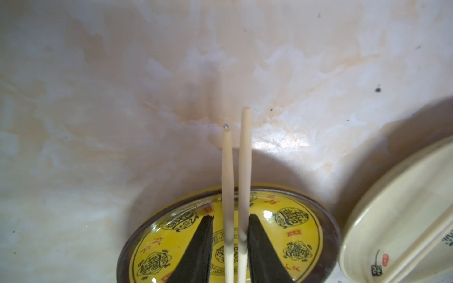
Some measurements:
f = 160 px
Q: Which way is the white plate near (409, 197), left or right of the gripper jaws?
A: right
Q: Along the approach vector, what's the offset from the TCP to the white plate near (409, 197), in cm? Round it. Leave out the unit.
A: 3
